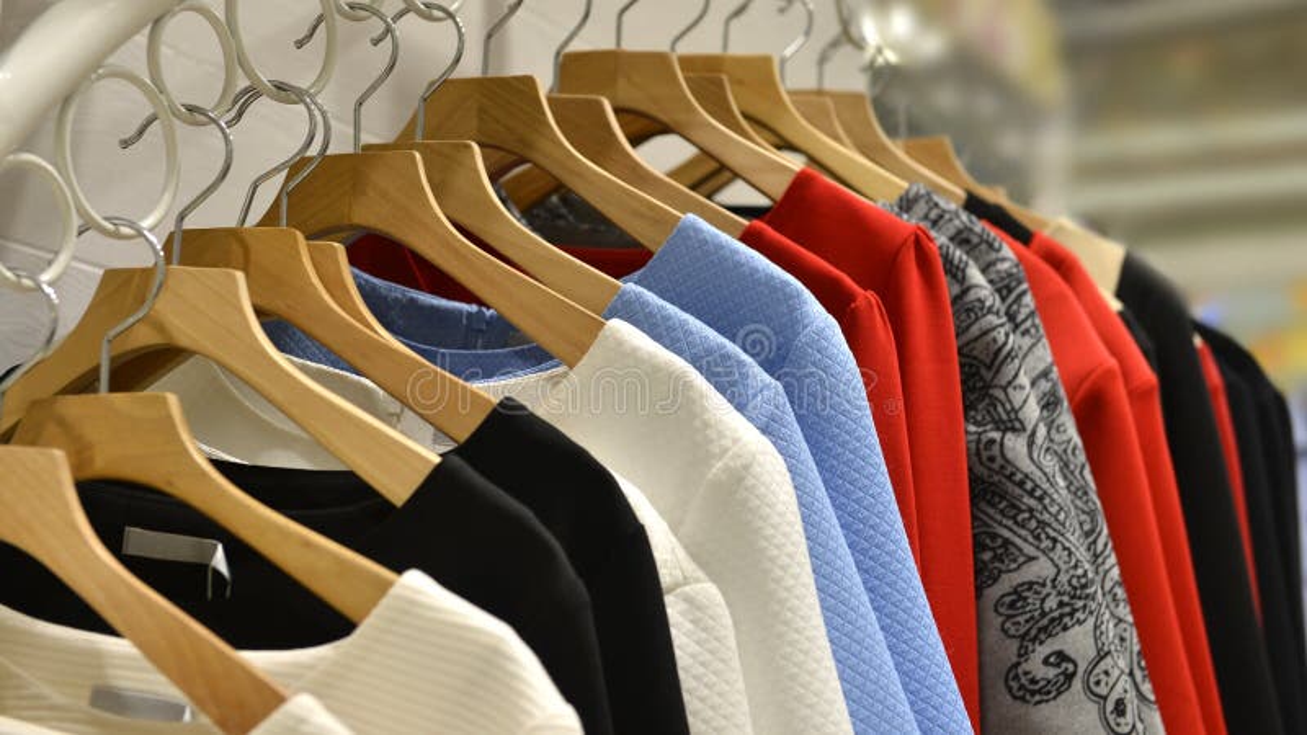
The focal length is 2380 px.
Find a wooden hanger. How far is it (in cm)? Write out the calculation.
Position in the image: (200, 485)
Opposite edges: (40, 400), (383, 596)
Size in the image = √((383 − 40)² + (596 − 400)²) = 395 px
Physical size ≈ 21.6 cm
Depth = focal length × physical size ÷ size in the image = 2380 × 21.6 ÷ 395 = 130.1 cm
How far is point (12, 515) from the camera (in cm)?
126.9
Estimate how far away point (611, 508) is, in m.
1.300
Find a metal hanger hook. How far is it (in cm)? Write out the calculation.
Position in the image: (144, 307)
Opposite edges: (105, 392), (151, 232)
Size in the image = √((151 − 105)² + (392 − 232)²) = 166 px
Physical size ≈ 9.6 cm
Depth = focal length × physical size ÷ size in the image = 2380 × 9.6 ÷ 166 = 137.6 cm
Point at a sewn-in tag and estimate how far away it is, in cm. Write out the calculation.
Position in the image: (178, 552)
Opposite edges: (123, 533), (231, 570)
Size in the image = √((231 − 123)² + (570 − 533)²) = 114 px
Physical size ≈ 6.8 cm
Depth = focal length × physical size ÷ size in the image = 2380 × 6.8 ÷ 114 = 142.0 cm
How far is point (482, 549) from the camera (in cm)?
128.2
